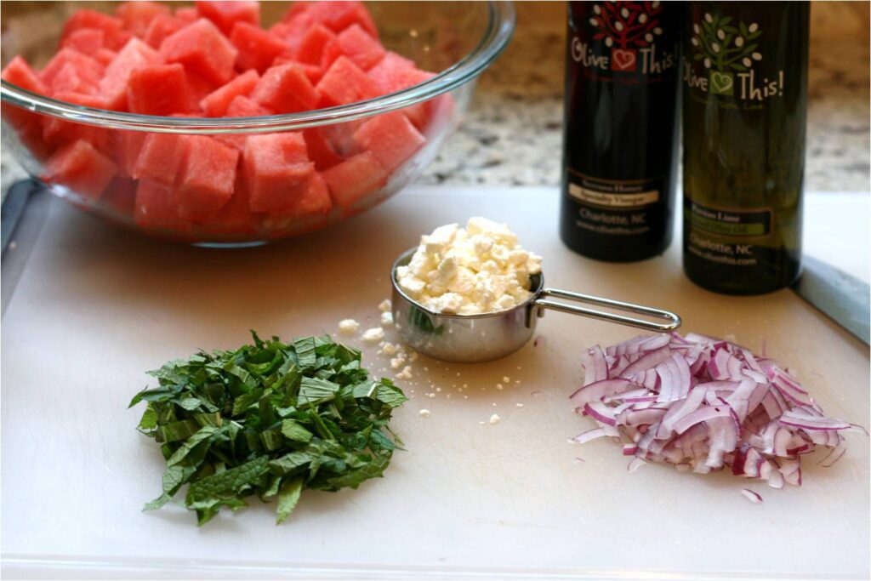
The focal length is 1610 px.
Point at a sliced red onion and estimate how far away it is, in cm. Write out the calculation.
Position in the image: (706, 408)
Edges: (586, 379), (866, 435)
Size in the image = sqrt((866 - 586)^2 + (435 - 379)^2) = 286 px
Physical size ≈ 11.8 cm
Depth = focal length * physical size / size in the image = 1610 * 11.8 / 286 = 66.4 cm
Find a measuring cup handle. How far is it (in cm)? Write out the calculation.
Position in the image: (604, 315)
Edges: (536, 299), (679, 321)
Size in the image = sqrt((679 - 536)^2 + (321 - 299)^2) = 145 px
Physical size ≈ 6.3 cm
Depth = focal length * physical size / size in the image = 1610 * 6.3 / 145 = 70.0 cm
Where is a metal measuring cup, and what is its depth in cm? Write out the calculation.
Position in the image: (500, 322)
Edges: (398, 325), (675, 315)
Size in the image = sqrt((675 - 398)^2 + (325 - 315)^2) = 277 px
Physical size ≈ 12.2 cm
Depth = focal length * physical size / size in the image = 1610 * 12.2 / 277 = 70.9 cm
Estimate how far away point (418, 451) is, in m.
0.664
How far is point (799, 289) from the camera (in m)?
0.768
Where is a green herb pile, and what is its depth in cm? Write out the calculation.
Position in the image: (268, 424)
Edges: (145, 434), (404, 400)
Size in the image = sqrt((404 - 145)^2 + (434 - 400)^2) = 261 px
Physical size ≈ 10.6 cm
Depth = focal length * physical size / size in the image = 1610 * 10.6 / 261 = 65.4 cm
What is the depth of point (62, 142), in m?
0.763
